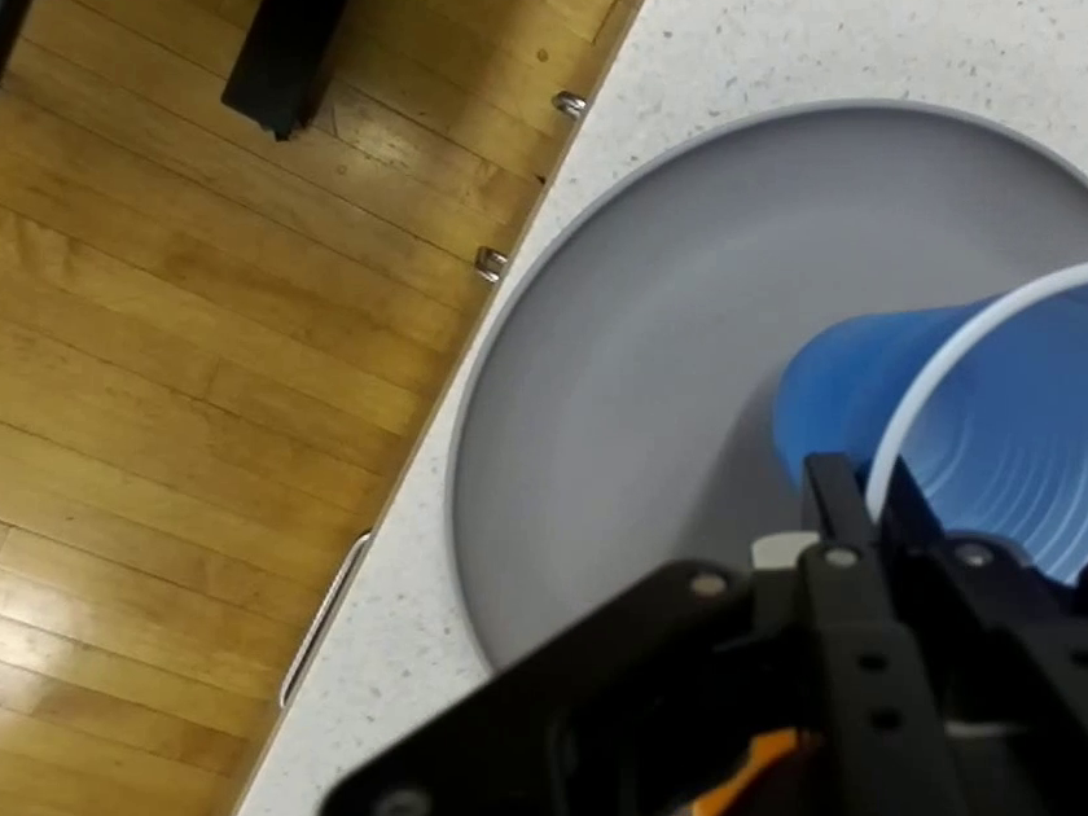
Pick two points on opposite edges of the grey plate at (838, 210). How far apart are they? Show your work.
True size ≈ 21.7 cm
Opposite edges: (455, 554), (997, 127)
Apparent size = √((997 − 455)² + (554 − 127)²) = 690 px
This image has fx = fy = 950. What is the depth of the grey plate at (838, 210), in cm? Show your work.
Distance = focal length × true size ÷ apparent size = 950 × 21.7 ÷ 690 = 29.9 cm
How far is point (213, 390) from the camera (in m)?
1.119
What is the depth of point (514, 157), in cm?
110.2
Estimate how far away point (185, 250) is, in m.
1.068
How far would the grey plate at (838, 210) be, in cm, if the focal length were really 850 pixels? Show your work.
Distance = focal length × true size ÷ apparent size = 850 × 21.7 ÷ 690 = 26.7 cm
